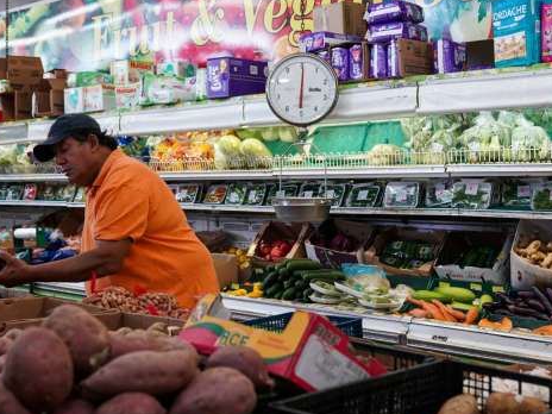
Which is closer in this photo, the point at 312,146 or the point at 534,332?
the point at 534,332

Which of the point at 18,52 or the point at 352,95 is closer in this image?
the point at 352,95

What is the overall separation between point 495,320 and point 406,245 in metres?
1.22

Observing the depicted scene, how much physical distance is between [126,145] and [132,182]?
336 centimetres

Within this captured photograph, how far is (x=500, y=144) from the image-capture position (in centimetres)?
454

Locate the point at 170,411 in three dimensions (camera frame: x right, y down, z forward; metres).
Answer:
(-0.22, 0.42, 1.54)

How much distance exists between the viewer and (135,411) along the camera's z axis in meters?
1.44

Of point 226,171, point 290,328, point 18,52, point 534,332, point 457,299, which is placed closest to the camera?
point 290,328

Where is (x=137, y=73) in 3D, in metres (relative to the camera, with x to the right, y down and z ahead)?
(-1.17, -1.13, 6.25)

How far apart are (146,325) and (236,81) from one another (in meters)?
2.74

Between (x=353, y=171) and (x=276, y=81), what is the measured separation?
0.76 m

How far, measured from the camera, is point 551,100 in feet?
12.2

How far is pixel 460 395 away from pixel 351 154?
3.56m

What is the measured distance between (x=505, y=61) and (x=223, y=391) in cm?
304

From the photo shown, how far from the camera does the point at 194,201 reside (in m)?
6.06

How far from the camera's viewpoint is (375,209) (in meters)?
4.78

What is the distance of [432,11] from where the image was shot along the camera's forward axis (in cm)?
536

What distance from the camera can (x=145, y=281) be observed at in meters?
3.57

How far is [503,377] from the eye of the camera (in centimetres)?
186

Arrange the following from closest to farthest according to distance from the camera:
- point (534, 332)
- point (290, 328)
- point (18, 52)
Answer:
point (290, 328)
point (534, 332)
point (18, 52)

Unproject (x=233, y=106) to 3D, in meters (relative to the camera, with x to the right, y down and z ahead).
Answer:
(-0.29, -0.69, 5.10)

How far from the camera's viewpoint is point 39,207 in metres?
8.48

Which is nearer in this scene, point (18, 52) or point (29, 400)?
point (29, 400)
